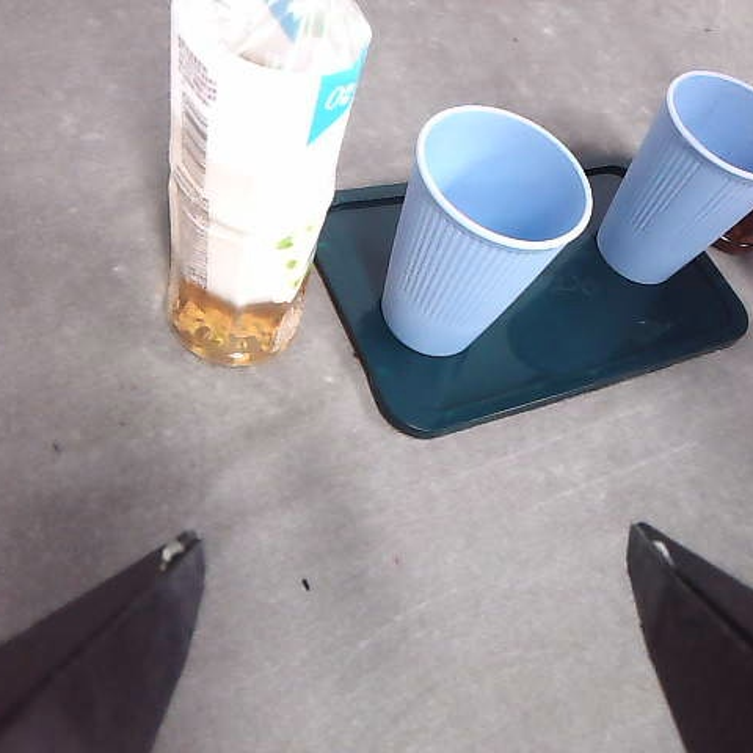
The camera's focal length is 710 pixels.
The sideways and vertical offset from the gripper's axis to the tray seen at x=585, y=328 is 100 millimeters right and 52 millimeters down.
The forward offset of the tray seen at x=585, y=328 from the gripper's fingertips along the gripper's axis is 309 millimeters.
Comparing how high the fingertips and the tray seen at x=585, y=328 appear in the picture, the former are lower.
